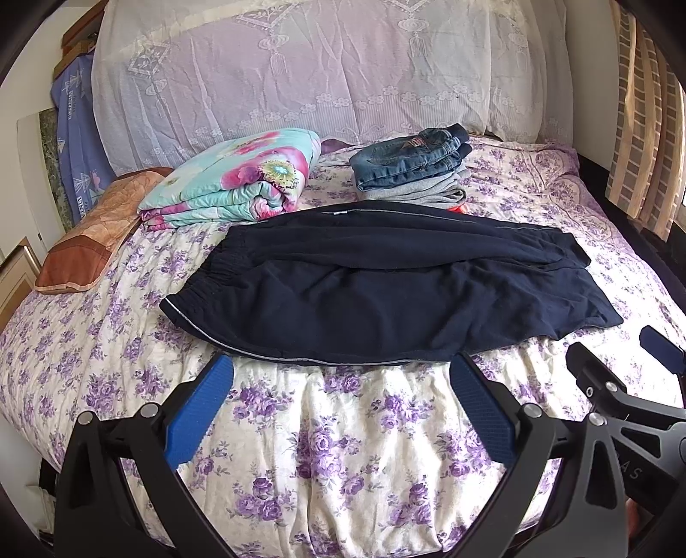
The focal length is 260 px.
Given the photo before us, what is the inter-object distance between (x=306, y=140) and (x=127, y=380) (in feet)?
2.44

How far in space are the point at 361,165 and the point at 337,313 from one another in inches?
12.72

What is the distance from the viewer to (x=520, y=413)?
61 mm

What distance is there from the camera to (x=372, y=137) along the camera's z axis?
798 mm

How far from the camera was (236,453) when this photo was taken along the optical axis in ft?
0.63

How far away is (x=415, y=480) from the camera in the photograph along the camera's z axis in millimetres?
176

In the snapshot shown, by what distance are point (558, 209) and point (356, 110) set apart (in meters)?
0.73

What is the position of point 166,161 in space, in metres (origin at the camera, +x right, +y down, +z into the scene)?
(-0.687, -0.472, 0.788)

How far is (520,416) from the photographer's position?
60mm

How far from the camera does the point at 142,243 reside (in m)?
0.49

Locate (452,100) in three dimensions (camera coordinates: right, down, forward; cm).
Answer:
(35.7, -58.2, 64.5)

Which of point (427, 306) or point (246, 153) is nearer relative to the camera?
point (427, 306)

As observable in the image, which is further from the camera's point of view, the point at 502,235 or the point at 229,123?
the point at 229,123

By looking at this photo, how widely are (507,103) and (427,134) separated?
0.49 m

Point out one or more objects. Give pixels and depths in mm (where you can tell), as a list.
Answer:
- brown pillow (86, 245)
- lace-covered headboard (300, 65)
- folded floral quilt (240, 180): 502 mm

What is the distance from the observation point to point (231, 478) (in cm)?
17.3

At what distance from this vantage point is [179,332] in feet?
1.04

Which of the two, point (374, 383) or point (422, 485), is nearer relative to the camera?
point (422, 485)
